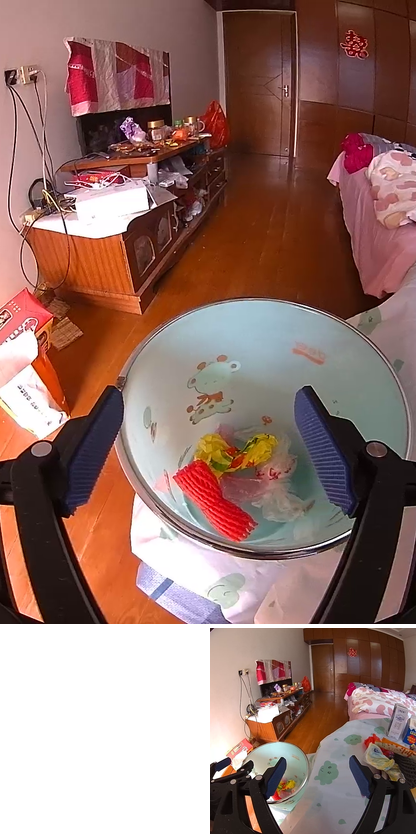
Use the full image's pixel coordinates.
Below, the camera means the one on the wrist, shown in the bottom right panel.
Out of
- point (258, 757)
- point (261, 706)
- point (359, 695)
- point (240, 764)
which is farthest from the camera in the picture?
point (261, 706)

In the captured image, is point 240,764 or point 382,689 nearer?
point 240,764

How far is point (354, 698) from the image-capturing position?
107.3 cm

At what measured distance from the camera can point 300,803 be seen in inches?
6.29

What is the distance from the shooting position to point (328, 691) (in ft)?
12.274

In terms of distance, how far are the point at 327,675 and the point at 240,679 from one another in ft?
10.873

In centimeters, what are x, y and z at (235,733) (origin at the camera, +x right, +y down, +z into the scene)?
(-97.8, 3.1, 95.0)

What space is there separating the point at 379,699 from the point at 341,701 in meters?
1.989

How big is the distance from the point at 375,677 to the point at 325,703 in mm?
2012

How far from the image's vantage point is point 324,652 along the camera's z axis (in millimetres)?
2862

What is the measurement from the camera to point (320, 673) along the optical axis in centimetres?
345.7

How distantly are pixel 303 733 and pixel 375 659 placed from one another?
3265mm

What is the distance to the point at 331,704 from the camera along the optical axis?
8.016 ft

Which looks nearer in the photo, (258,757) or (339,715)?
(258,757)

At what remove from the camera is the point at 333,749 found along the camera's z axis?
27.0 cm

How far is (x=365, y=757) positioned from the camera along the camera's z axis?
203 mm

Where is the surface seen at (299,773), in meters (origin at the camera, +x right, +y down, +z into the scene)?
(-0.057, 0.178, 0.382)

